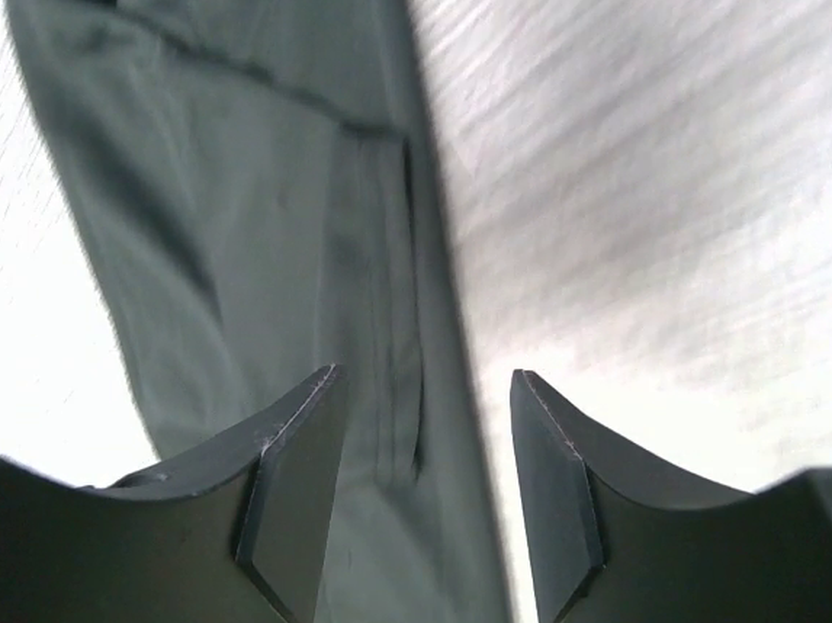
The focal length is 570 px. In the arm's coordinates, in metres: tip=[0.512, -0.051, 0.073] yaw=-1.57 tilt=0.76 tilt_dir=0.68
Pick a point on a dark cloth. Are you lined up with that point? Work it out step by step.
Dark cloth: pixel (228, 108)
Where the gripper would land if it went straight down: (513, 318)
Error right in the picture ≈ -0.119 m
Error up in the picture ≈ 0.070 m
Picture right, in the arm's axes = (cos(yaw), sin(yaw)) = (cos(-1.57), sin(-1.57)) = (0.001, -1.000)
Picture up, in the arm's axes = (-sin(yaw), cos(yaw)) = (1.000, 0.001)
Move = error right · picture right + error up · picture up = -0.119 · (0.001, -1.000) + 0.070 · (1.000, 0.001) = (0.070, 0.119) m
New position = tip + move = (0.512, -0.051) + (0.070, 0.119) = (0.582, 0.068) m
Length of the move = √(0.070² + 0.119²) = 0.138 m
Lined up (within 0.02 m)? 0.138 ≥ 0.02, so no
